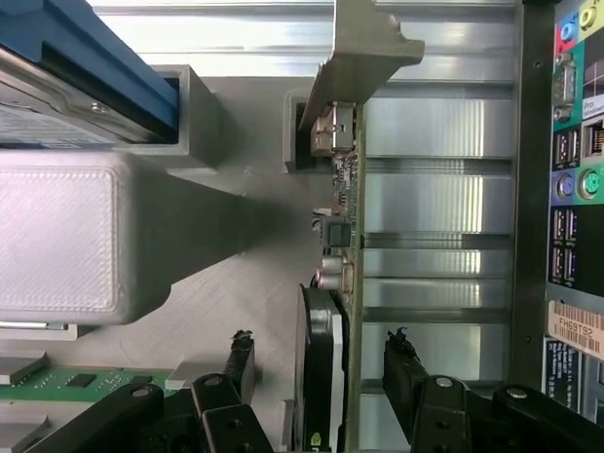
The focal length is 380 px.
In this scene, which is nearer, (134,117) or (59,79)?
(59,79)

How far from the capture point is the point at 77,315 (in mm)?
60

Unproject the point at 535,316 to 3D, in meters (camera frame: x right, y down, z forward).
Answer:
(0.114, 0.044, 0.185)

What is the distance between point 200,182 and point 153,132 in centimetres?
5.4

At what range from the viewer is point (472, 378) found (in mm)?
204

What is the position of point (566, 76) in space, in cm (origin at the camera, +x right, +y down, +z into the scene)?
(11.8, -6.7, 17.0)

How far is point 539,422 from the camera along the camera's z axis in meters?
0.083

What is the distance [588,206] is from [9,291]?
193 mm

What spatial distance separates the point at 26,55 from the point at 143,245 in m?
0.054

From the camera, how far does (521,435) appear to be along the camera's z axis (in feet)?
0.283

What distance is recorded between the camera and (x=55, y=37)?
8.8 cm

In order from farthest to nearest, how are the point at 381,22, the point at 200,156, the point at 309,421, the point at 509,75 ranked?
the point at 509,75, the point at 200,156, the point at 309,421, the point at 381,22

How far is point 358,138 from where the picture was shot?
0.120 m

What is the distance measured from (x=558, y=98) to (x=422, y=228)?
0.085 metres

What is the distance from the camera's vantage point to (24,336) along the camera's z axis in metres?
0.191

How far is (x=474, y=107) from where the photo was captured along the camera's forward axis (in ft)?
0.657

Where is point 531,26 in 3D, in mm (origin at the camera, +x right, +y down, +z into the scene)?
(109, -95, 181)

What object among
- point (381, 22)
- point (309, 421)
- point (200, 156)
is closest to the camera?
point (381, 22)

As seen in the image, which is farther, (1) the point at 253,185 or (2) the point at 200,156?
(1) the point at 253,185

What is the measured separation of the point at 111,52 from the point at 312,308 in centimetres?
10.0

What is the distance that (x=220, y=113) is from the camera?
199mm

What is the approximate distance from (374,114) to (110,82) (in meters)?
0.131

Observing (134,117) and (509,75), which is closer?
(134,117)
